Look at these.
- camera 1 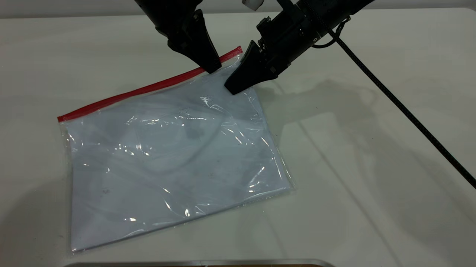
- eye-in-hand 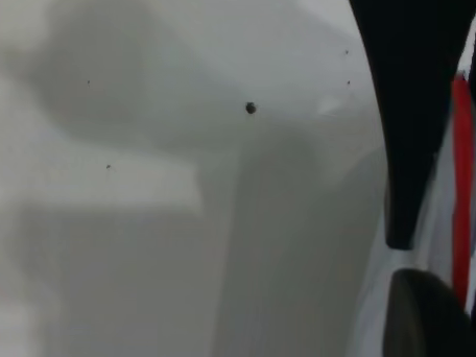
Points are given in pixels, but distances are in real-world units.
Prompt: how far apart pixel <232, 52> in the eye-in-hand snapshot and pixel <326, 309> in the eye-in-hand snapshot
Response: approximately 10.7 centimeters

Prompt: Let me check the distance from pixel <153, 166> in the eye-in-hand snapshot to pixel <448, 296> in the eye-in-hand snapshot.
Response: approximately 14.4 centimeters

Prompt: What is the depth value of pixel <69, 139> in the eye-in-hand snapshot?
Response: approximately 23.1 centimeters

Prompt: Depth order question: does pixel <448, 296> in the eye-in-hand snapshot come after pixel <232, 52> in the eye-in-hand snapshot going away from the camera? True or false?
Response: false

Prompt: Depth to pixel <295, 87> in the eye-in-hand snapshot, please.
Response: approximately 25.8 centimeters

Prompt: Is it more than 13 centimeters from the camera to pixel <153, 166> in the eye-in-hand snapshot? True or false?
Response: true

